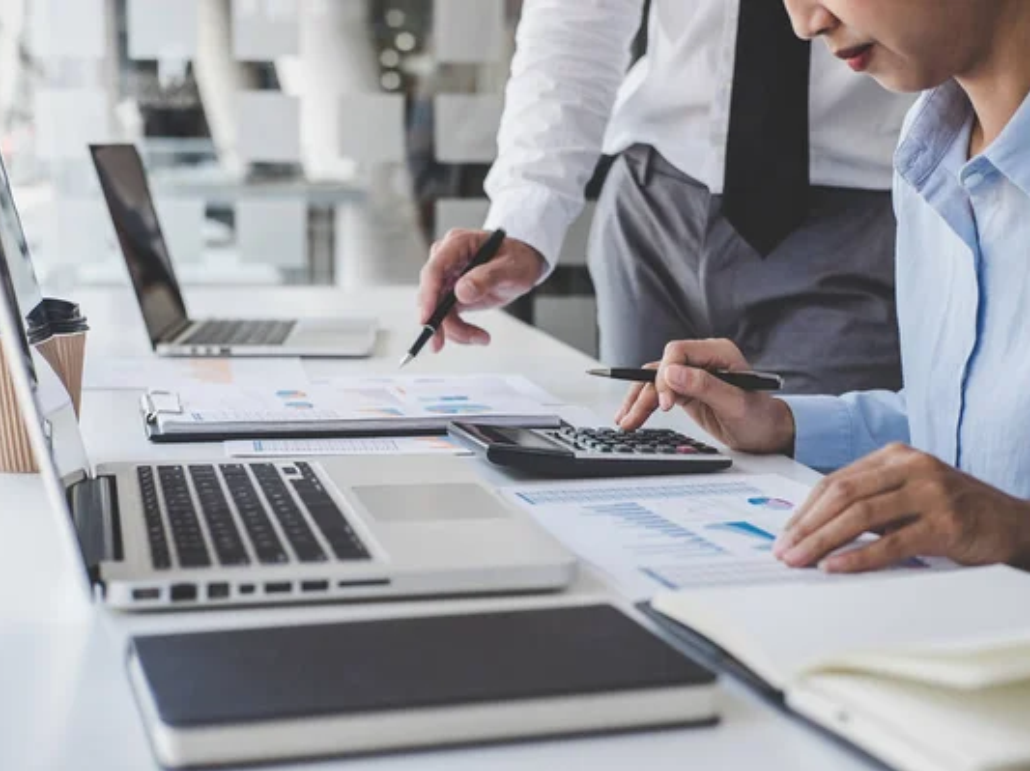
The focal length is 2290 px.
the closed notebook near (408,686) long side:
21.6 centimeters.
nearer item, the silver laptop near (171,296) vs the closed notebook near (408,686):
The closed notebook.
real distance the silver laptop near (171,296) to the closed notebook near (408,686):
95.4 centimeters.
